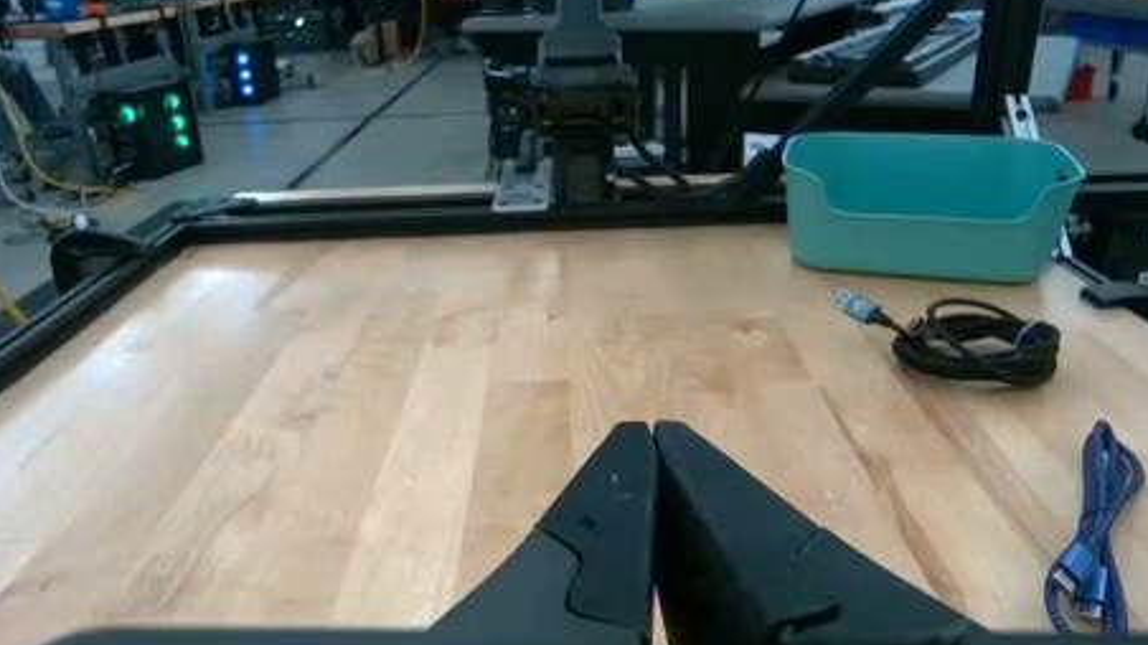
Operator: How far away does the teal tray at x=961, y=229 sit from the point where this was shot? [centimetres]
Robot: about 57.4 centimetres
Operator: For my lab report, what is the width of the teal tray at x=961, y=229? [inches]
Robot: about 7.2 inches
